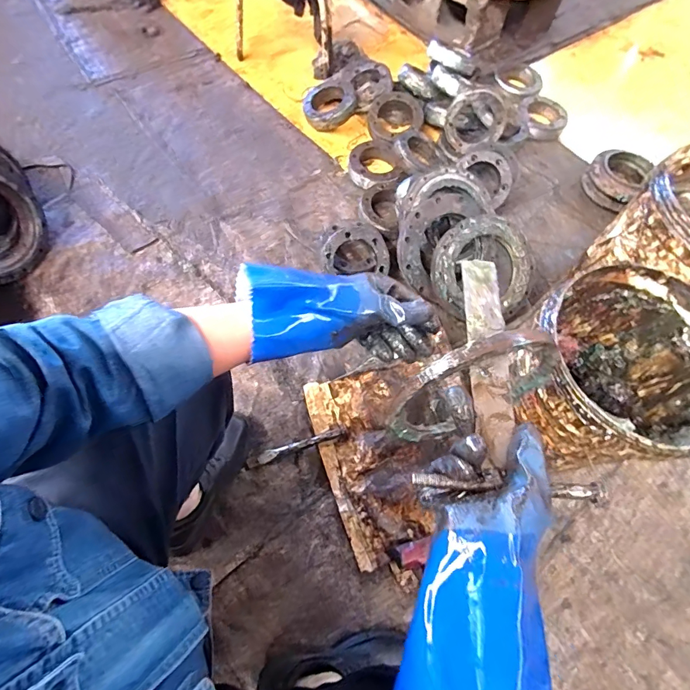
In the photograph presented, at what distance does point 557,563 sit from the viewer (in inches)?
29.11

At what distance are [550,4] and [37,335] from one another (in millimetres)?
1689

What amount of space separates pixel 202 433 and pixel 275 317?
176mm

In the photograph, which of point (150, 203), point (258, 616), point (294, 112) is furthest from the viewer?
point (294, 112)

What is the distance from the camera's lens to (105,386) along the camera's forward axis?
0.329 metres

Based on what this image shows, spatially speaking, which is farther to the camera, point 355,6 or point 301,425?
point 355,6

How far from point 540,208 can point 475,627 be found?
108.7 cm

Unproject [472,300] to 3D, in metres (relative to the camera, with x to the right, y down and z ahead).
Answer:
(0.129, -0.045, 0.412)

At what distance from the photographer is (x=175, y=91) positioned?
1.266m

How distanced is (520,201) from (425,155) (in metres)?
0.288

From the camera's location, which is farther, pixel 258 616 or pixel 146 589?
pixel 258 616

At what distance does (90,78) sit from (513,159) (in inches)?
53.06

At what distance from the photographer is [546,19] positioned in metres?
1.323

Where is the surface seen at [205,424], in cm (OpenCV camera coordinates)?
(-16.3, 9.3, 47.4)

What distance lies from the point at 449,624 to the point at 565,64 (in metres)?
1.704

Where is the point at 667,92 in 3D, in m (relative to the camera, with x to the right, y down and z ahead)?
(1.047, -0.820, 1.320)

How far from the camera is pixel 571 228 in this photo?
1.090 metres

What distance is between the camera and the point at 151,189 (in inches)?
43.12

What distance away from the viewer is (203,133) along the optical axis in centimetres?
118.1

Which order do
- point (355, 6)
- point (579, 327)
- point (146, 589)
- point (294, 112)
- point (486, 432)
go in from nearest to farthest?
point (146, 589), point (486, 432), point (579, 327), point (294, 112), point (355, 6)

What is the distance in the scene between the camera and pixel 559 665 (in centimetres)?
66.8

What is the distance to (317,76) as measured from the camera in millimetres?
1282
